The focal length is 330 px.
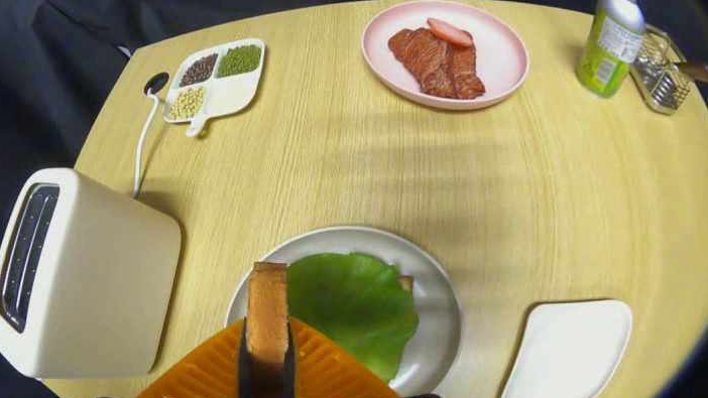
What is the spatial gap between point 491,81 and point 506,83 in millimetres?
20

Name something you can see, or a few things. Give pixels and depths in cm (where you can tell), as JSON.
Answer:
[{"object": "leafy greens", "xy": [354, 304], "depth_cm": 24.9}, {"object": "green bottle", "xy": [611, 41]}, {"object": "toaster", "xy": [83, 278], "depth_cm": 19.2}, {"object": "white tray", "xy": [566, 359]}, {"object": "small glass container", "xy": [663, 76]}, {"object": "grey plate", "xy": [443, 309], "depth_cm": 25.9}]

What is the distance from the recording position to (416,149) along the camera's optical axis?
33.9 cm

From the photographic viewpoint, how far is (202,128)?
0.389 m

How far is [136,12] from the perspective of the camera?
62.3cm

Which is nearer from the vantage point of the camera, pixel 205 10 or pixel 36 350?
pixel 36 350

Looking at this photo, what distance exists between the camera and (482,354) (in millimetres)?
242

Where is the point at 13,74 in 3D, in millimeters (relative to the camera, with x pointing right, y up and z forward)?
(-846, 385, 444)

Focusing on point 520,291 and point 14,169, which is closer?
point 520,291

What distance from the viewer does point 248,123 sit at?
1.318 ft

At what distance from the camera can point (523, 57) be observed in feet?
1.108

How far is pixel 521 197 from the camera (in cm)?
29.4

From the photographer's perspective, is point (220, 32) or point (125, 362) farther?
point (220, 32)

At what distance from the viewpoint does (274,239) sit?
1.061ft

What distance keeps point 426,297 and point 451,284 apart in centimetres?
2.7

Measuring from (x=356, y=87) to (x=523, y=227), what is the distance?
267 mm

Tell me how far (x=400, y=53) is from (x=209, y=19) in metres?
0.570

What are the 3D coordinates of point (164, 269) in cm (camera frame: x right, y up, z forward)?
(-19.1, -8.7, 29.4)
